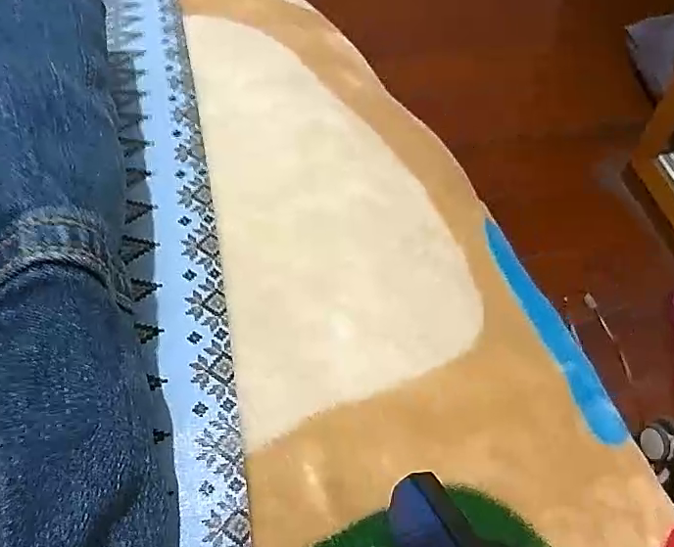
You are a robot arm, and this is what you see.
Where in the image can you see a wooden floor? -> (505, 69)
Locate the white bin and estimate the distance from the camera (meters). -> The camera can't see the white bin from here.
